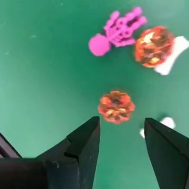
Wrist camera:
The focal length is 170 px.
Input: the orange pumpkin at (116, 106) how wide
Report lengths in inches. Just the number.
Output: 0.9
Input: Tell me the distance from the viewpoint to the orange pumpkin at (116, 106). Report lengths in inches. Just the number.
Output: 4.1
